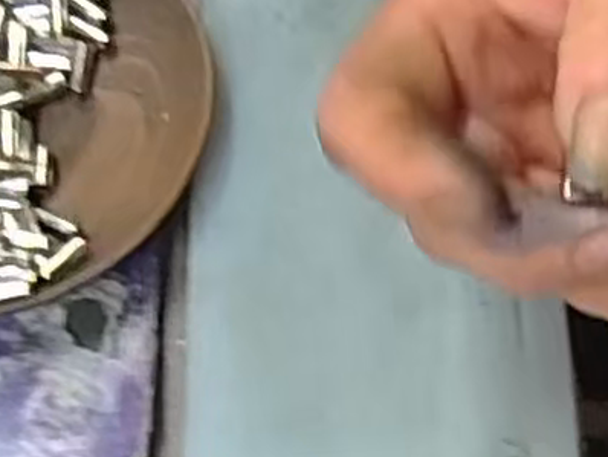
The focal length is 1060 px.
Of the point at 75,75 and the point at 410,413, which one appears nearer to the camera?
the point at 410,413

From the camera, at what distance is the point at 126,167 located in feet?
0.92

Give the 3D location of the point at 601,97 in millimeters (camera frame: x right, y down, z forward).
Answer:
(51, -23, 182)

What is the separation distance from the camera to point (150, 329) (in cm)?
26.7

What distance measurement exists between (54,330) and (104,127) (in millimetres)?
56

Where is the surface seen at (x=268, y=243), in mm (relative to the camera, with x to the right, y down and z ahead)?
(-9, 4, 269)

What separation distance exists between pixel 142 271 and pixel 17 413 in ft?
0.15

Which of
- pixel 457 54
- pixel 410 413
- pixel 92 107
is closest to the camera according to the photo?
pixel 457 54

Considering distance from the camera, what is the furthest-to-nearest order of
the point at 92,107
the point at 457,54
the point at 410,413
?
the point at 92,107 > the point at 410,413 > the point at 457,54

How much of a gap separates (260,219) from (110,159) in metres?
0.04

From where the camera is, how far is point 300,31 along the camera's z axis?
0.983ft

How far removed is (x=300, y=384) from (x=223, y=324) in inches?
0.95

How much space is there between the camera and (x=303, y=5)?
30.3 cm

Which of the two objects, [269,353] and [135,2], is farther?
[135,2]

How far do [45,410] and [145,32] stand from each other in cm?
10.6

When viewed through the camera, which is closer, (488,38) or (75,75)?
(488,38)

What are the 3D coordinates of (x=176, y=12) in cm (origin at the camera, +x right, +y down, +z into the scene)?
(-3.5, -5.9, 29.6)

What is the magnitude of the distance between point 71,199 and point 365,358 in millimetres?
87

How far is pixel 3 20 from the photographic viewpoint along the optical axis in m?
0.29

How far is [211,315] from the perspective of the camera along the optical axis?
0.26 metres

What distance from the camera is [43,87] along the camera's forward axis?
0.956 ft

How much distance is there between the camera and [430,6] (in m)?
0.21

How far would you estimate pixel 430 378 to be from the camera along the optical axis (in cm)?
25.5
